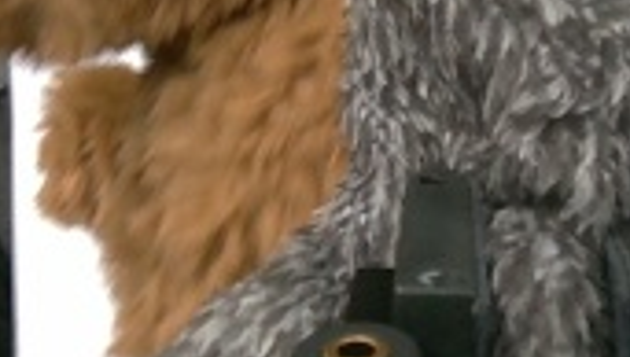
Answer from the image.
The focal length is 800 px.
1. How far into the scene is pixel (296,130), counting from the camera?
That's 16.1 cm.
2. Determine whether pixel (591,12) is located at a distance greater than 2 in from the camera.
Yes.
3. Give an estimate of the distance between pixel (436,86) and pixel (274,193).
They're about 6.0 cm apart.
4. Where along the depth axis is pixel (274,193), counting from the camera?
Depth: 15.8 cm.
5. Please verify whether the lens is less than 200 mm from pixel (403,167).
Yes.
